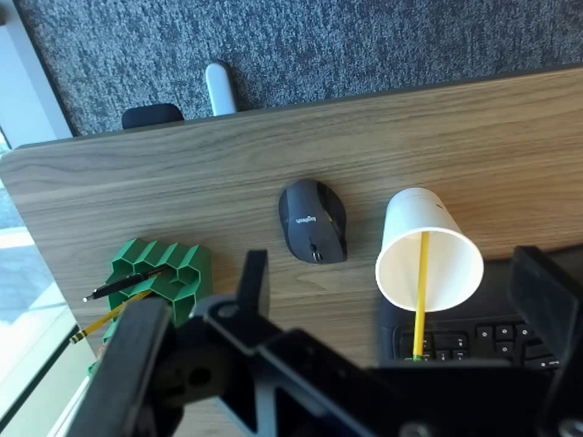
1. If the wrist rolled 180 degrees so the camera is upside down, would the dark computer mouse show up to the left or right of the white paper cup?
right
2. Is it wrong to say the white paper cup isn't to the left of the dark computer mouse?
no
